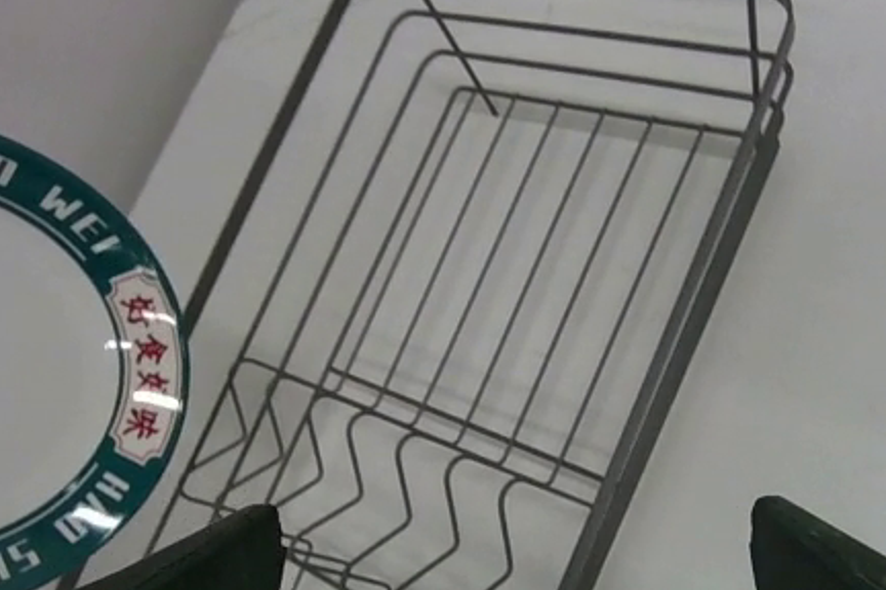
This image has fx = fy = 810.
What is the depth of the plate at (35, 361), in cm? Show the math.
True span: about 18.1 cm
Opposite edges: (35, 152), (35, 586)
Span in pixels = 586 - 152 = 434 px
Depth = focal length * true span / span in pixels = 810 * 18.1 / 434 = 33.8 cm
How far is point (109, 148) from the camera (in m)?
0.654
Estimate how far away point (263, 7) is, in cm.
63.3
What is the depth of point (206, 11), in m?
0.680
